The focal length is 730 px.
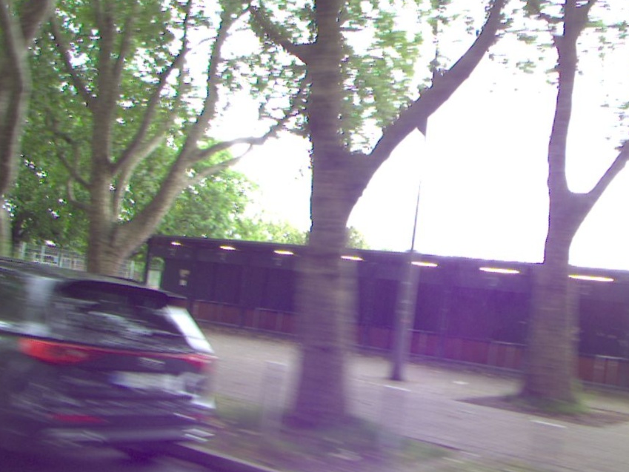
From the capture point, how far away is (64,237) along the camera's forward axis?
5408 cm

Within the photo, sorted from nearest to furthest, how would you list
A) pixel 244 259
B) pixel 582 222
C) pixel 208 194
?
pixel 582 222, pixel 244 259, pixel 208 194

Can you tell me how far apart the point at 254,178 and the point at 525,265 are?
2912 cm

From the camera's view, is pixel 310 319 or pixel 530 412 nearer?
pixel 310 319

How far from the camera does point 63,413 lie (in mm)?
5511

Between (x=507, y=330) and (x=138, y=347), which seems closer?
(x=138, y=347)

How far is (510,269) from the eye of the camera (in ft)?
71.6

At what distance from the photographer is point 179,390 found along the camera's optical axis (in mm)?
6292

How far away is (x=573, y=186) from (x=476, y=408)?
15.4 feet

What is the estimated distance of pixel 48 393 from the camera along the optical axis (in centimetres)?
553

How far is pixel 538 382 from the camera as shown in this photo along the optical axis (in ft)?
43.7

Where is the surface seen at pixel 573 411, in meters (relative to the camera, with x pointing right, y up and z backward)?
(4.77, -3.09, -12.78)

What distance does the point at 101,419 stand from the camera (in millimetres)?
5704

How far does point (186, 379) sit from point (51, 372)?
3.71 feet

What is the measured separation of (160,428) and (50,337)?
1.08m

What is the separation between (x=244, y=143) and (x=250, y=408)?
1603 centimetres

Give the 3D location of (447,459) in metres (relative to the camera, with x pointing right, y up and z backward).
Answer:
(1.48, -2.40, -7.88)

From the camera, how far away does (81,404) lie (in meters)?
5.67

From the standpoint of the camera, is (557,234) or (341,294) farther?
(557,234)

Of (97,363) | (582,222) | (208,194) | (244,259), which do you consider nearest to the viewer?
(97,363)

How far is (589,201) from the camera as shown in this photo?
1372 cm

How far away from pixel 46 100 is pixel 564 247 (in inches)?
693

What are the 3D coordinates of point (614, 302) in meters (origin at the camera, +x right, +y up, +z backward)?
(8.41, -1.74, -19.54)
